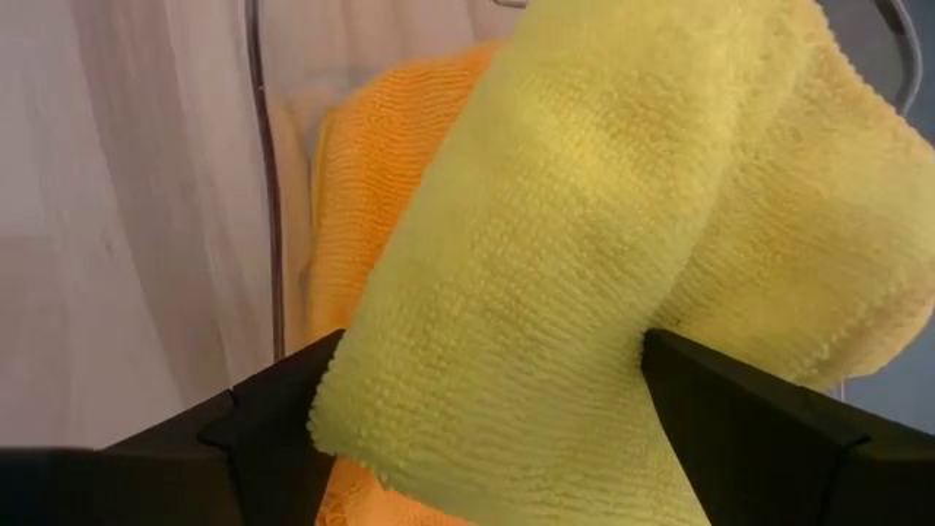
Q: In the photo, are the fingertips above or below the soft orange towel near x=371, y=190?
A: below
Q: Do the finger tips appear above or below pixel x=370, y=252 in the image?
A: below
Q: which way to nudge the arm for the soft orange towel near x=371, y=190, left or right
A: left
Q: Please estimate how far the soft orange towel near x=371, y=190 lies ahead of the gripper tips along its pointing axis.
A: 4.6 cm
